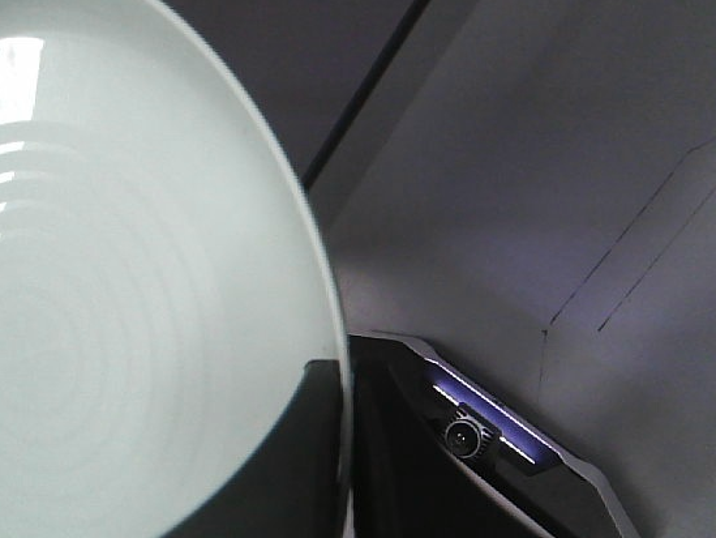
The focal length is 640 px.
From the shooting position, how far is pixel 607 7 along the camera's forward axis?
1037 millimetres

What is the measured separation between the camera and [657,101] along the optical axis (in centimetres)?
100.7

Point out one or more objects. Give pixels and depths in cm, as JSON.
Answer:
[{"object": "plate", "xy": [104, 280], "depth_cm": 15.4}]

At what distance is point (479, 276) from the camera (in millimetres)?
1081

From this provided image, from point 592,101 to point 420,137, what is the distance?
0.28 meters

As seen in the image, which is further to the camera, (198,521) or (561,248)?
(561,248)

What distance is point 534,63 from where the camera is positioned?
106.1cm

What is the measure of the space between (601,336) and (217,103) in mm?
992

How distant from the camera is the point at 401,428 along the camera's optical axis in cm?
9.1

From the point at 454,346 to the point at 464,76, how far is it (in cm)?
46.4

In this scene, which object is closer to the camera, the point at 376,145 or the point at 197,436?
the point at 197,436

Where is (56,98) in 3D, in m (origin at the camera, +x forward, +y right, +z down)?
(0.153, -0.072, -0.041)

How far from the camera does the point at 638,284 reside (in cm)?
101.2

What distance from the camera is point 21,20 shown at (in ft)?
0.49

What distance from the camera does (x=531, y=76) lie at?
1.06 meters

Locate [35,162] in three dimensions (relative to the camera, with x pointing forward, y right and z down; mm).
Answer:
(157, -79, -26)

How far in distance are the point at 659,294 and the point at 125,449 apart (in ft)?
3.27
